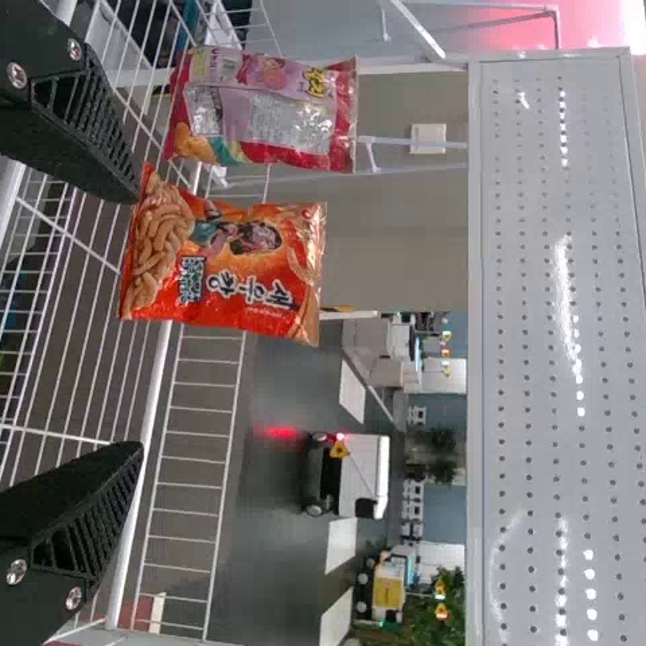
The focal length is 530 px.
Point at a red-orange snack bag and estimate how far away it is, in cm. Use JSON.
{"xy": [209, 263], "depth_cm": 55.4}
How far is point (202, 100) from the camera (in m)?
0.596
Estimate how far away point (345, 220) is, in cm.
174.9
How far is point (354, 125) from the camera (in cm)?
62.9
